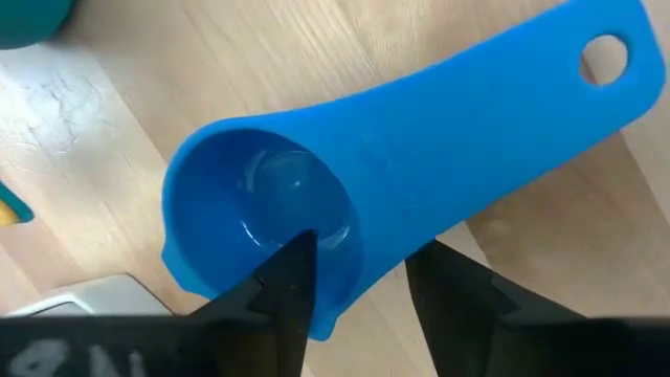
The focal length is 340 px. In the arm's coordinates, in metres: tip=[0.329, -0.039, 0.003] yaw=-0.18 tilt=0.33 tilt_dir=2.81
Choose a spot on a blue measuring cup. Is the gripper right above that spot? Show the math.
Blue measuring cup: at (313, 199)
Going straight down, the gripper lands at: (375, 224)
Offset right in the picture ~ -0.022 m
Offset up in the picture ~ 0.009 m
Picture right, in the arm's axes = (cos(yaw), sin(yaw)) = (cos(-0.18), sin(-0.18)) = (0.984, -0.179)
Picture up, in the arm's axes = (-sin(yaw), cos(yaw)) = (0.179, 0.984)
Move = offset right * picture right + offset up * picture up = -0.022 * (0.984, -0.179) + 0.009 * (0.179, 0.984) = (-0.020, 0.013) m
Goal = tip + move = (0.329, -0.039) + (-0.020, 0.013) = (0.309, -0.026) m
Distance to move = sqrt((-0.020)**2 + 0.013**2) = 0.024 m
Lined up (within 0.02 m)? 0.024 >= 0.02, so no
